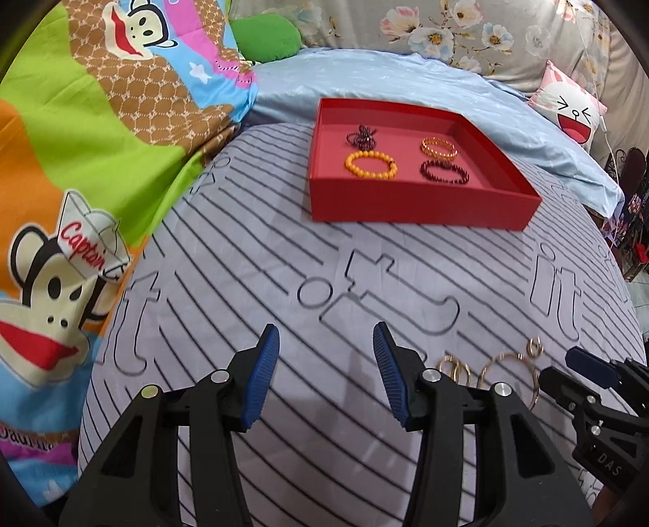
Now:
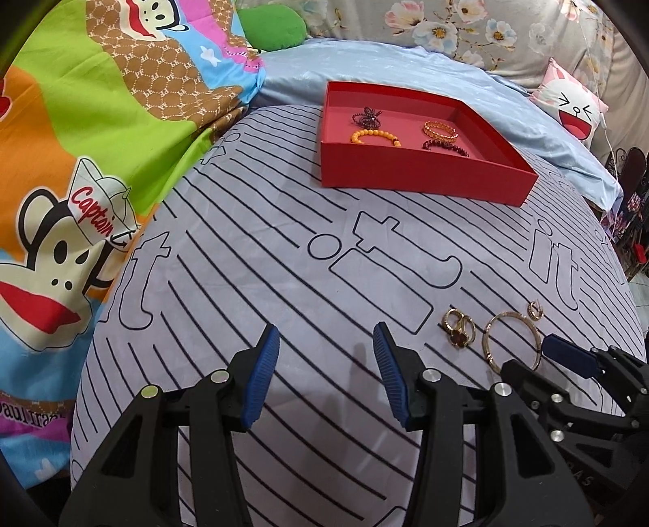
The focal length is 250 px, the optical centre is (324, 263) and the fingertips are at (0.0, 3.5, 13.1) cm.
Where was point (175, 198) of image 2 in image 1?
[164, 234]
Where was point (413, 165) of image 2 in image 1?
[410, 197]
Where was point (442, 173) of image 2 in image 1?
[440, 204]
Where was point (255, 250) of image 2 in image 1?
[243, 296]
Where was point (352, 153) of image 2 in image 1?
[345, 188]
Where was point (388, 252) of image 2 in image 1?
[382, 296]
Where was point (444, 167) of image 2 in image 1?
[443, 198]
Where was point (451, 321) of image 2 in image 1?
[446, 368]
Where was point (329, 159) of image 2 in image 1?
[321, 194]
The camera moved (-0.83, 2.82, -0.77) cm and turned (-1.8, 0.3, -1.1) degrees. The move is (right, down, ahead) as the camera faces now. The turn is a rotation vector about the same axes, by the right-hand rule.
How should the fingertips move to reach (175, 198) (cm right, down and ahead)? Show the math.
In image 1: (164, 234)
Lens distortion: too large to triangulate
Depth: about 22.4 cm
Right of the camera: about -15.7 cm
Down from the camera: about -6.8 cm
From the fingertips = (right, down, depth) - fingertips = (-15.7, -6.8, 22.4) - (0.0, 3.5, 13.1) = (-15.7, -10.3, 9.3) cm
Between the fingers? no
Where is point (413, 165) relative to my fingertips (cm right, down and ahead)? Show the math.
In image 1: (410, 197)
Lens distortion: too large to triangulate
Depth: about 20.1 cm
Right of the camera: about 8.0 cm
Down from the camera: about -8.8 cm
From the fingertips = (right, down, depth) - fingertips = (8.0, -8.8, 20.1) - (0.0, 3.5, 13.1) = (8.0, -12.3, 7.0) cm
Between the fingers? no
